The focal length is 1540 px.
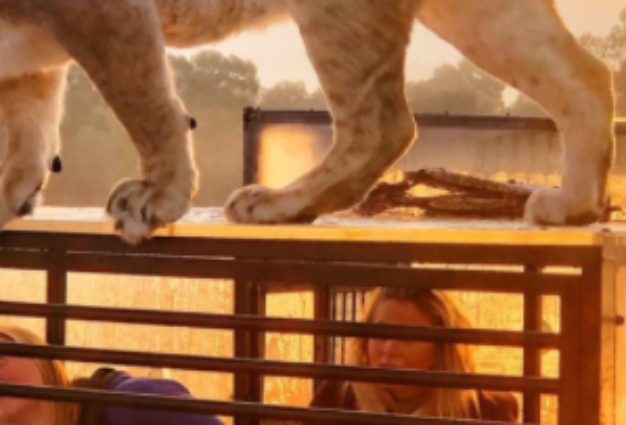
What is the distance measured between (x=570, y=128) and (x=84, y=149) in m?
28.6

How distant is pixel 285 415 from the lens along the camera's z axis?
2656 mm

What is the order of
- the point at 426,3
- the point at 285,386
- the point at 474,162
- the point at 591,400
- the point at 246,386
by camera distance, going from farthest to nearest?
the point at 474,162 > the point at 285,386 > the point at 246,386 > the point at 426,3 > the point at 591,400

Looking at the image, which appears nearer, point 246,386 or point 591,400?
point 591,400

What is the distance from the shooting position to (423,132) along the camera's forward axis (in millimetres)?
7473

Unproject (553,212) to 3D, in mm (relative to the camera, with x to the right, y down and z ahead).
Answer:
(540, 0, 3441)

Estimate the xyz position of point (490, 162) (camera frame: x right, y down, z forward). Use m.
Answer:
(0.87, -0.24, 7.47)

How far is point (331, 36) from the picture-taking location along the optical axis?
11.3ft

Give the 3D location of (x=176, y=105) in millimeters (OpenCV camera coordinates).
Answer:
(-306, -241, 3477)

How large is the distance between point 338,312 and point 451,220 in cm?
289

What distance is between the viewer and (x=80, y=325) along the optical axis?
481 cm

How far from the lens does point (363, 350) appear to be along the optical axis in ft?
11.7

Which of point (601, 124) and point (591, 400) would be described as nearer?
point (591, 400)

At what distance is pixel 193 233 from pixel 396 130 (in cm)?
69

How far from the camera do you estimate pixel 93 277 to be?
464 cm

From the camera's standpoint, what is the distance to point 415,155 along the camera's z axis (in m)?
7.52

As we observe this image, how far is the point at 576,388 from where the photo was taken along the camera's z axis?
2.45 meters

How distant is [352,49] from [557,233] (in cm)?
107

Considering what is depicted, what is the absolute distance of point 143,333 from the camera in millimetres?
4938

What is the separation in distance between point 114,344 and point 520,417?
1.36 metres

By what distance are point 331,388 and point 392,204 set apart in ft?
2.60

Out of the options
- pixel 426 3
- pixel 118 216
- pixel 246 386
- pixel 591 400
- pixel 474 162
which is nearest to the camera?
pixel 591 400

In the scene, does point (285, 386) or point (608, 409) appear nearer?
point (608, 409)
